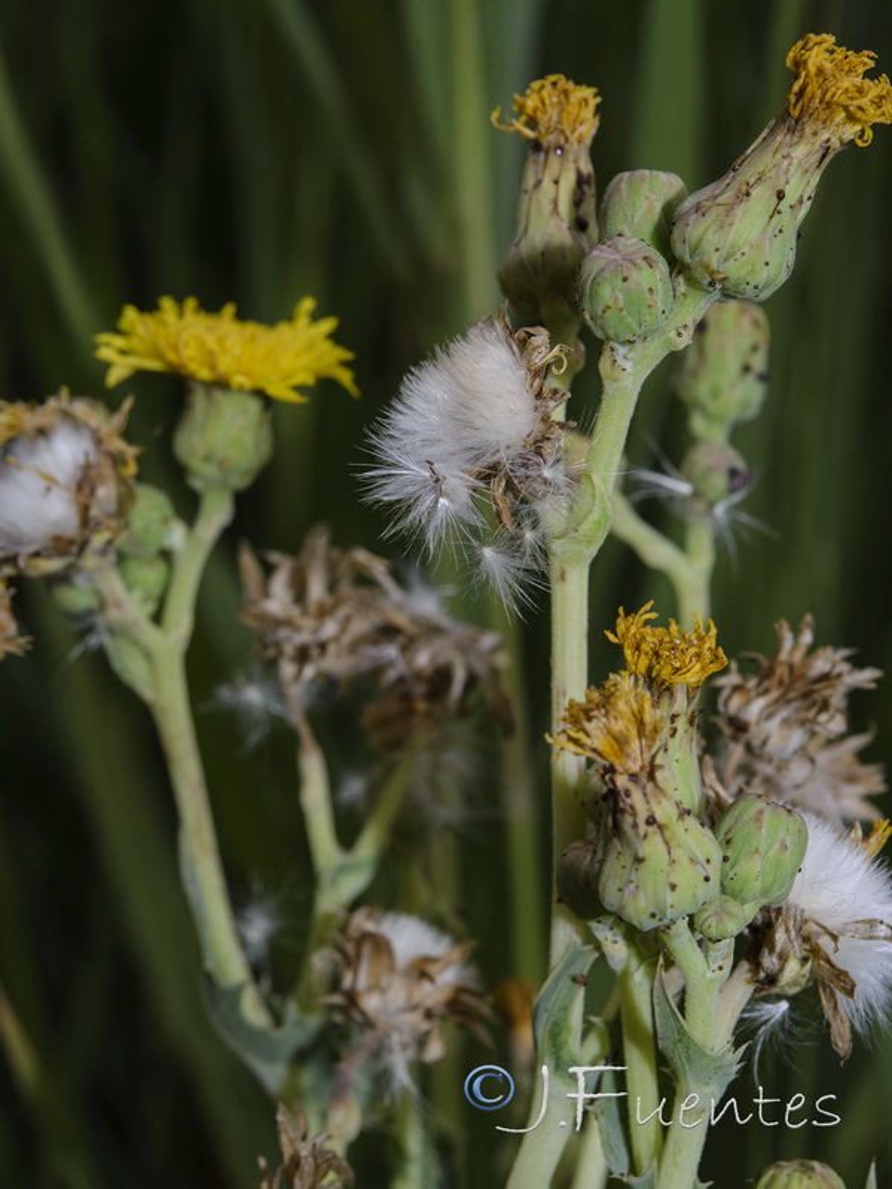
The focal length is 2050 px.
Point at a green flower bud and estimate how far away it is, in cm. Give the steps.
Pixel: (552, 199)
Endpoints: (540, 321), (561, 75)
Size in the image = sqrt((561 - 540)**2 + (321 - 75)**2) = 247 px
True size ~ 2.2 cm
Distance from the camera = focal length * true size / size in the image = 2050 * 2.2 / 247 = 18.3 cm
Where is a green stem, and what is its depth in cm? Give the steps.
Pixel: (185, 742)
Endpoints: (202, 492), (256, 1023)
Size in the image = sqrt((256 - 202)**2 + (1023 - 492)**2) = 534 px
True size ~ 5.1 cm
Distance from the camera = focal length * true size / size in the image = 2050 * 5.1 / 534 = 19.6 cm
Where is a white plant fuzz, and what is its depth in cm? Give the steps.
Pixel: (473, 449)
Endpoints: (461, 550), (491, 318)
Size in the image = sqrt((491 - 461)**2 + (550 - 318)**2) = 234 px
True size ~ 1.9 cm
Distance from the camera = focal length * true size / size in the image = 2050 * 1.9 / 234 = 16.6 cm
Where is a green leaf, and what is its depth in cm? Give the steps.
Pixel: (690, 1050)
Endpoints: (654, 980), (723, 1093)
Size in the image = sqrt((723 - 654)**2 + (1093 - 980)**2) = 132 px
True size ~ 1.0 cm
Distance from the camera = focal length * true size / size in the image = 2050 * 1.0 / 132 = 15.5 cm
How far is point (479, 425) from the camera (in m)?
0.165
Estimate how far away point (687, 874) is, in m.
0.153
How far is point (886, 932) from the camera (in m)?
0.163
